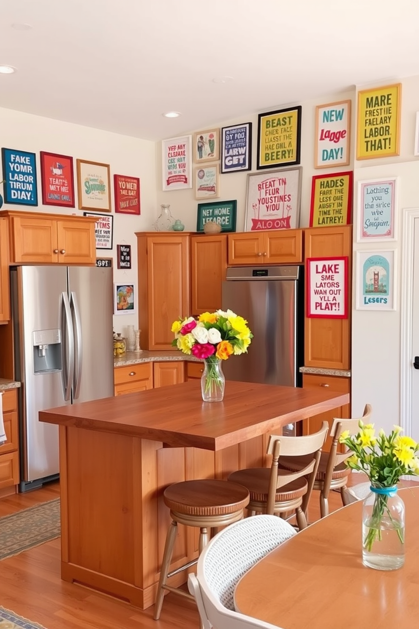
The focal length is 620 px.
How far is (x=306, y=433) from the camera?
16.8ft

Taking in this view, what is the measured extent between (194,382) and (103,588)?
138cm

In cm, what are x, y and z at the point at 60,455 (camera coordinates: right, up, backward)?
(-76, -71, -317)

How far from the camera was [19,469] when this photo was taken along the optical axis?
4.61 m

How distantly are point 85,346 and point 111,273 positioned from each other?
2.20ft

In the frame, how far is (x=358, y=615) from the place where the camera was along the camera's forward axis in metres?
1.33

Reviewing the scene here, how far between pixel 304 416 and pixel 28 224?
2699mm

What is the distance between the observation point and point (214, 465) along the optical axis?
336 centimetres

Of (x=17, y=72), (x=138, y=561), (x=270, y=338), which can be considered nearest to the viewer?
(x=138, y=561)

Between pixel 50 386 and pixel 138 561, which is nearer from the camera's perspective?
pixel 138 561

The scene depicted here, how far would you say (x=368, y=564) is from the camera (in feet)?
5.10

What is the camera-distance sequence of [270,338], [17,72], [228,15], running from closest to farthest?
[228,15] → [17,72] → [270,338]

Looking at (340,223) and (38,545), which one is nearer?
(38,545)

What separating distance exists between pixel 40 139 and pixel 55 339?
1838mm

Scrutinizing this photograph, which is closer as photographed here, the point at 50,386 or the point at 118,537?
the point at 118,537

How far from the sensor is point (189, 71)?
4414 millimetres

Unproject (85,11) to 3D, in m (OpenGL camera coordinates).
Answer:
(-0.68, 1.66, -3.42)

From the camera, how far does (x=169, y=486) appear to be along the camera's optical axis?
2.93m

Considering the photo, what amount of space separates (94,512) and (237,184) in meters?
3.69

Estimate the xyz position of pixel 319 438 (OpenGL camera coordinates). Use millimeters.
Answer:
(486, -550, -2770)

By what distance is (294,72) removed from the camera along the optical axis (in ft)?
14.8

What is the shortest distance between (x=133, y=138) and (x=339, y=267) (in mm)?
2654

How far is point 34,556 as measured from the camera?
3.49 m
